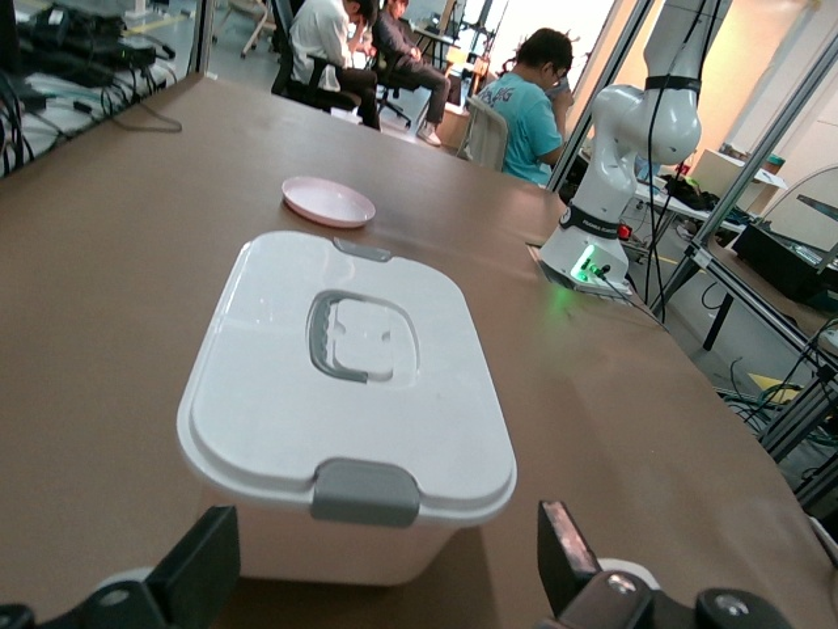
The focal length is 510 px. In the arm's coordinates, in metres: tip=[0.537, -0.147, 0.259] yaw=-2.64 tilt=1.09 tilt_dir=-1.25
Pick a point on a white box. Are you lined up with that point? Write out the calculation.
White box: pixel (354, 380)
Going straight down, the gripper lands: below the image
Offset right in the image: about -0.005 m
Offset up in the image: about 0.189 m
Image right, in the arm's axes = (cos(yaw), sin(yaw)) = (cos(-2.64), sin(-2.64)) = (-0.877, -0.481)
Image up, in the arm's axes = (-sin(yaw), cos(yaw)) = (0.481, -0.877)
Move = offset right * image right + offset up * image up = -0.005 * (-0.877, -0.481) + 0.189 * (0.481, -0.877) = (0.095, -0.163) m
New position = tip + move = (0.537, -0.147) + (0.095, -0.163) = (0.632, -0.310) m
Length of the move = sqrt(0.095^2 + (-0.163)^2) = 0.189 m
Lined up (within 0.02 m)? 0.189 >= 0.02, so no
